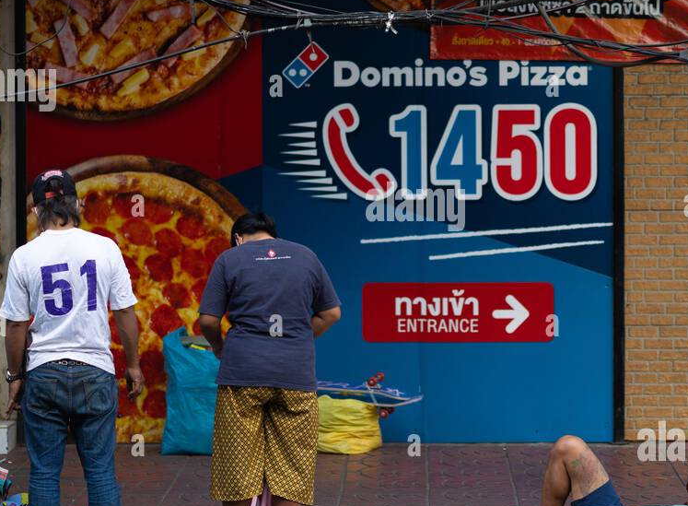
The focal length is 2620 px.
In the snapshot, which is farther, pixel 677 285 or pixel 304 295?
pixel 677 285

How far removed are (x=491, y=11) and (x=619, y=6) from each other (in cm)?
425

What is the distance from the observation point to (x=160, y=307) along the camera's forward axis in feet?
65.3

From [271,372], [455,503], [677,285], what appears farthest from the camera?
[677,285]

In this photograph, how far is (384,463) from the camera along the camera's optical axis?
18829 mm

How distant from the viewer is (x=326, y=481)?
58.3 ft

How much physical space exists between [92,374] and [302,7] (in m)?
4.94

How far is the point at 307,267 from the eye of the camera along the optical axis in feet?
45.1

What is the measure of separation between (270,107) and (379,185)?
1.01 m

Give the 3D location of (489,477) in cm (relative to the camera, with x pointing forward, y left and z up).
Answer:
(1795, -100, -154)

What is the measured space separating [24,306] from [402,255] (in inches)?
269

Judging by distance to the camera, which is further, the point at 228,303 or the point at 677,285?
the point at 677,285

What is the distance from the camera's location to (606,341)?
19720mm

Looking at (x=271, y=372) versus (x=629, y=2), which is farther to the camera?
(x=629, y=2)

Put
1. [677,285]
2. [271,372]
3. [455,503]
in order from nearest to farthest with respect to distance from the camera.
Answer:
[271,372] < [455,503] < [677,285]

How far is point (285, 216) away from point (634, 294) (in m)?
2.69

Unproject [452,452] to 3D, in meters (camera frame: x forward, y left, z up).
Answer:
(19.46, -0.81, -1.48)

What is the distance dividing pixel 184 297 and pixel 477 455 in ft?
8.43

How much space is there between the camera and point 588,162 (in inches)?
776

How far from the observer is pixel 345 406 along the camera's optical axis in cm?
1932

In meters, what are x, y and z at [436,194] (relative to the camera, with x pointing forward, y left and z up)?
(19.75, -0.69, 0.44)

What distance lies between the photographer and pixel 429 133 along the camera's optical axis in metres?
19.7

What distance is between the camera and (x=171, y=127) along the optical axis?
19839 millimetres
